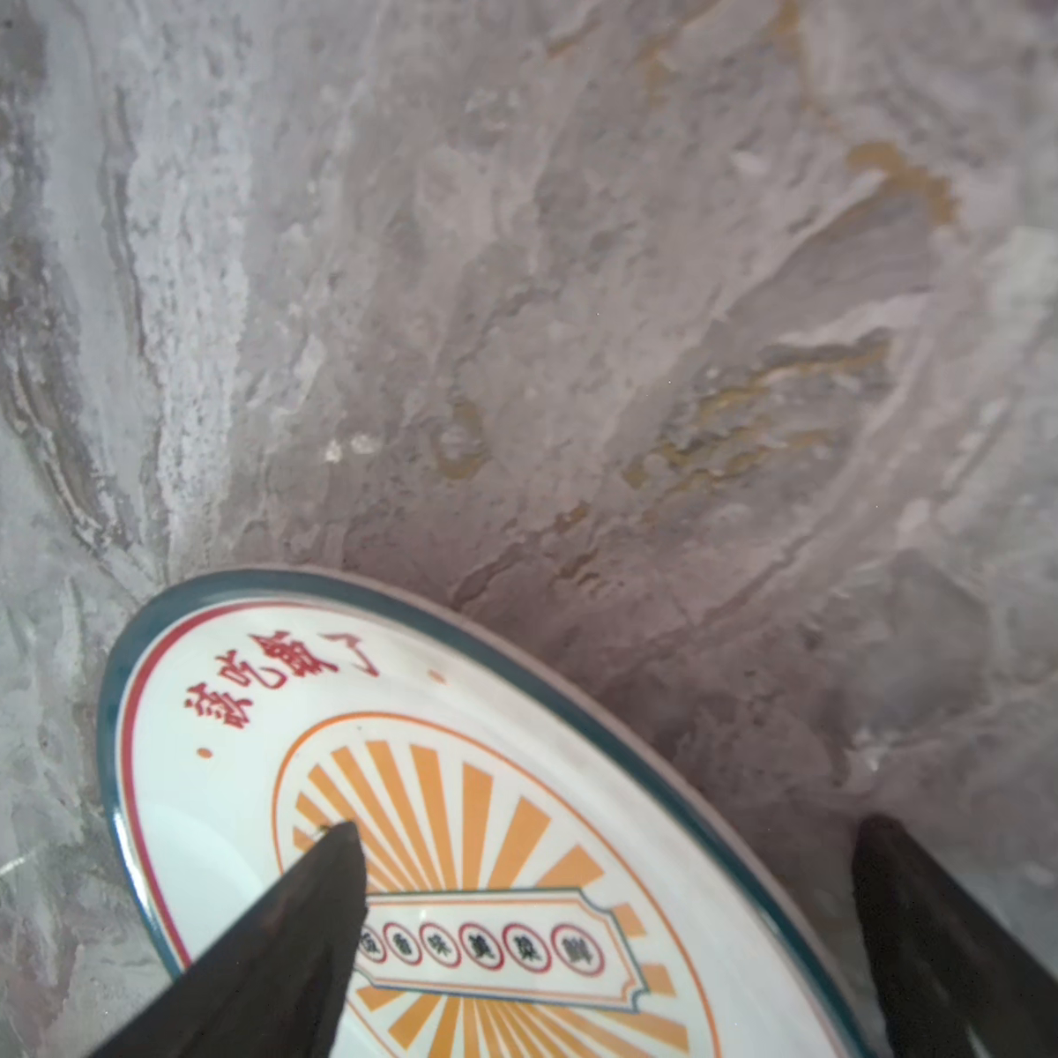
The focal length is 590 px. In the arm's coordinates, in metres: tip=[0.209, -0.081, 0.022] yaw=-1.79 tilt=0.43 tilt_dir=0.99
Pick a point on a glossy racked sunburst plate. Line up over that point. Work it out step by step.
Glossy racked sunburst plate: pixel (581, 923)
Spot straight below the gripper: (618, 834)
Error right in the picture ≈ -0.009 m
Error up in the picture ≈ -0.029 m
Picture right, in the arm's axes = (cos(yaw), sin(yaw)) = (cos(-1.79), sin(-1.79)) = (-0.217, -0.976)
Picture up, in the arm's axes = (-sin(yaw), cos(yaw)) = (0.976, -0.217)
Move = error right × picture right + error up × picture up = -0.009 × (-0.217, -0.976) + (-0.029) × (0.976, -0.217) = (-0.026, 0.015) m
Goal = tip + move = (0.209, -0.081) + (-0.026, 0.015) = (0.183, -0.066) m
Length of the move = √((-0.026)² + 0.015²) = 0.030 m
Lined up already (within 0.02 m)? 0.030 ≥ 0.02, so no
